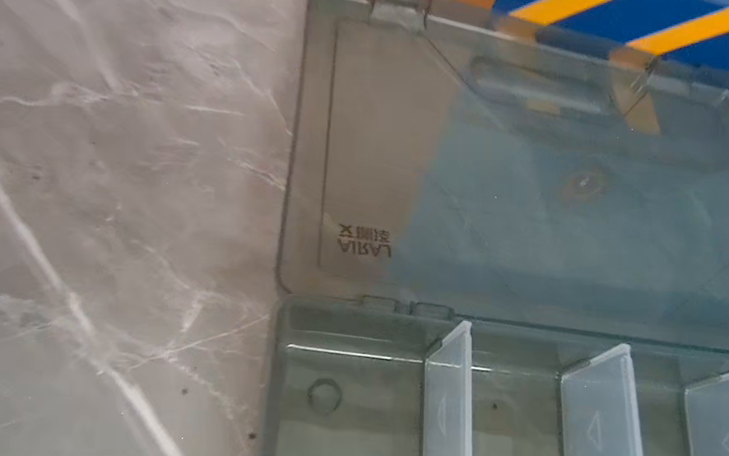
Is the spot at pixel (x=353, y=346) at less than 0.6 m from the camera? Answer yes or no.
Yes.
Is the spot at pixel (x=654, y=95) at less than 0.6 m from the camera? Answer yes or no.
Yes.
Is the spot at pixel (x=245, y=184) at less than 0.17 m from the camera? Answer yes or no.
No.
